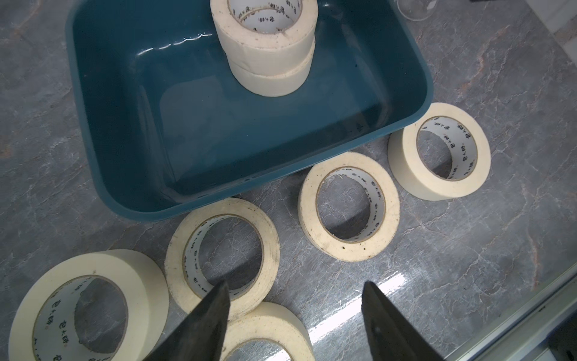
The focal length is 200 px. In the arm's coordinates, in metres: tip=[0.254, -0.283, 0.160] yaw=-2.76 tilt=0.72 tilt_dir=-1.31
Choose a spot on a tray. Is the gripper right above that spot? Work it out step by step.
Tray: pixel (187, 139)
Where the gripper would land: (280, 256)
Gap right in the picture ≈ -0.120 m
Gap up in the picture ≈ 0.134 m
Picture right, in the arm's axes = (cos(yaw), sin(yaw)) = (cos(-2.76), sin(-2.76)) = (-0.928, -0.372)
Picture up, in the arm's axes = (-sin(yaw), cos(yaw)) = (0.372, -0.928)
Move = gap right × picture right + gap up × picture up = -0.120 × (-0.928, -0.372) + 0.134 × (0.372, -0.928) = (0.161, -0.080) m
Target = tip + move = (0.254, -0.283) + (0.161, -0.080) = (0.415, -0.363) m
Distance to move = √(0.161² + (-0.080)²) = 0.180 m
Lined up (within 0.02 m)? 0.180 ≥ 0.02, so no
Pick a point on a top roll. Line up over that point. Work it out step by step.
Top roll: pixel (267, 54)
Where the gripper would land: (280, 256)
Gap right in the picture ≈ -0.019 m
Gap up in the picture ≈ 0.195 m
Picture right, in the arm's axes = (cos(yaw), sin(yaw)) = (cos(-2.76), sin(-2.76)) = (-0.928, -0.372)
Picture up, in the arm's axes = (-sin(yaw), cos(yaw)) = (0.372, -0.928)
Move = gap right × picture right + gap up × picture up = -0.019 × (-0.928, -0.372) + 0.195 × (0.372, -0.928) = (0.090, -0.174) m
Target = tip + move = (0.254, -0.283) + (0.090, -0.174) = (0.344, -0.457) m
Distance to move = √(0.090² + (-0.174)²) = 0.196 m
Already lined up (within 0.02 m)? 0.196 ≥ 0.02, so no
